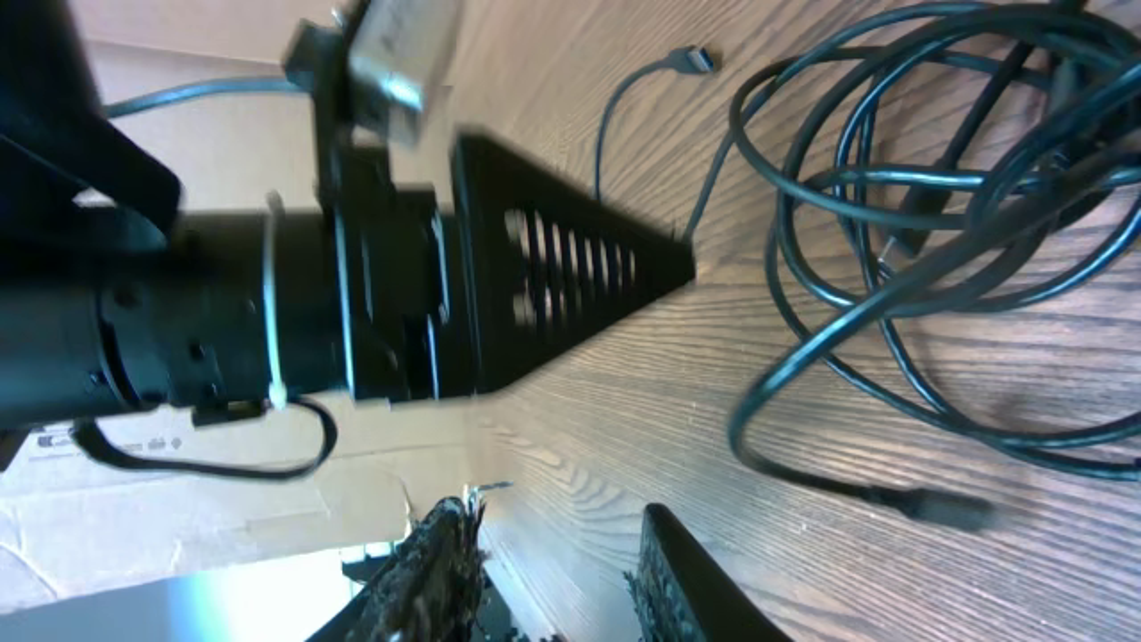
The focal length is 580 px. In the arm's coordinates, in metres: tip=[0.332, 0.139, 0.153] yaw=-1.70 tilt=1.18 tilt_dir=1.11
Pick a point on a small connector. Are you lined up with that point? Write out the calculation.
Small connector: pixel (696, 61)
Spot straight below the gripper: (1110, 417)
Gap right in the image ~ -0.203 m
Gap up in the image ~ 0.151 m
Image right, in the arm's axes = (cos(yaw), sin(yaw)) = (cos(-1.70), sin(-1.70)) = (-0.129, -0.992)
Image up, in the arm's axes = (-sin(yaw), cos(yaw)) = (0.992, -0.129)
Move = gap right * image right + gap up * image up = -0.203 * (-0.129, -0.992) + 0.151 * (0.992, -0.129) = (0.176, 0.182) m
Goal = tip + move = (0.332, 0.139) + (0.176, 0.182) = (0.508, 0.321) m
Length of the move = sqrt(0.176**2 + 0.182**2) = 0.253 m
Lined up (within 0.02 m)? 0.253 >= 0.02, so no
